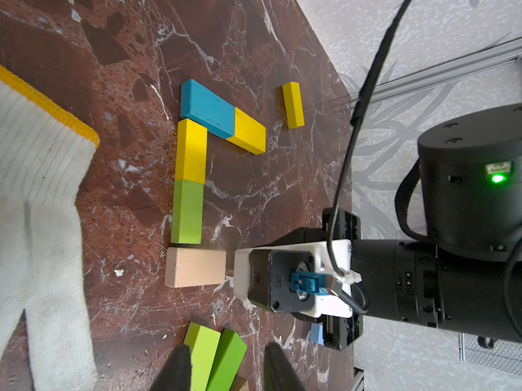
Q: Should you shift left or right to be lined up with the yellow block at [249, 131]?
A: Hmm, right.
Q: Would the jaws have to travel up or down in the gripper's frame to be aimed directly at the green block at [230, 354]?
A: For pointing at the green block at [230, 354], the required vertical shift in the gripper's own frame is down.
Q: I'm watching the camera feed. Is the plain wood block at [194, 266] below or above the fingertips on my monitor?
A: The plain wood block at [194, 266] appears above the fingertips in the photo.
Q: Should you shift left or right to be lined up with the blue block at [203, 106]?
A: Hmm, left.
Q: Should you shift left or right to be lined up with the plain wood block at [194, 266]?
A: Hmm, left.
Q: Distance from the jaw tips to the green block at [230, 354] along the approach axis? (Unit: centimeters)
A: 9.3 cm more.
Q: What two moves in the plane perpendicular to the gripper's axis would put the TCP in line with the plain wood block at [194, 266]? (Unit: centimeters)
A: Move the gripper 2.8 cm left and 3.9 cm down.
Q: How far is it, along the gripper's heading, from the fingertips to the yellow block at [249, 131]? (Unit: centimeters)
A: Around 22.5 cm to go.
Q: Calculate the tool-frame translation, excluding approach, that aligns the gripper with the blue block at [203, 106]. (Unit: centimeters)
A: The sideways and vertical offset from the gripper's axis to the blue block at [203, 106] is 2.1 cm left and 7.2 cm up.
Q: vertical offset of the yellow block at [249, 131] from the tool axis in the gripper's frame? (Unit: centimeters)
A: For the arm to point straight at the yellow block at [249, 131], its up/down shift in the gripper frame is 4.5 cm up.
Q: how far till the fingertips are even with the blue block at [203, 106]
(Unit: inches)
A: 7.0 in forward.
